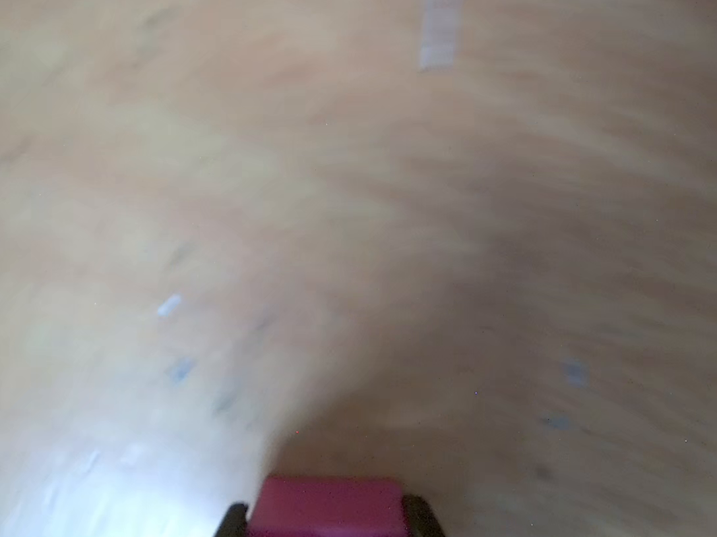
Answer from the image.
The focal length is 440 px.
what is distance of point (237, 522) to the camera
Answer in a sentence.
Relative to the camera, point (237, 522) sits at a depth of 0.086m.

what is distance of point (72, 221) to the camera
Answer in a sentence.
Relative to the camera, point (72, 221) sits at a depth of 0.092m.

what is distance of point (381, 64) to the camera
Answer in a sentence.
Relative to the camera, point (381, 64) sits at a depth of 0.096m.

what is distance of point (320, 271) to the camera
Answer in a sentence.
Relative to the camera, point (320, 271) sits at a depth of 0.096m.

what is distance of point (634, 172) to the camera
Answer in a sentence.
Relative to the camera, point (634, 172) sits at a depth of 0.100m.

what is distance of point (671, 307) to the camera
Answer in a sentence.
Relative to the camera, point (671, 307) sits at a depth of 0.102m.

